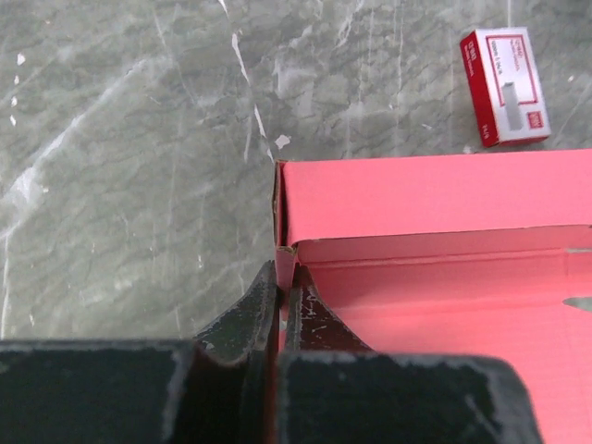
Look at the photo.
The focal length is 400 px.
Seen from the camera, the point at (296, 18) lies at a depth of 22.2 cm.
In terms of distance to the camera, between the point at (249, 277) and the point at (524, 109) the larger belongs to the point at (524, 109).
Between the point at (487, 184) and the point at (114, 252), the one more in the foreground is the point at (487, 184).
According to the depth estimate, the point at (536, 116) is 23.0 cm from the camera.
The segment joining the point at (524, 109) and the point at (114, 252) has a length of 23.6 cm.
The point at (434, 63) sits 23.7 cm from the camera.
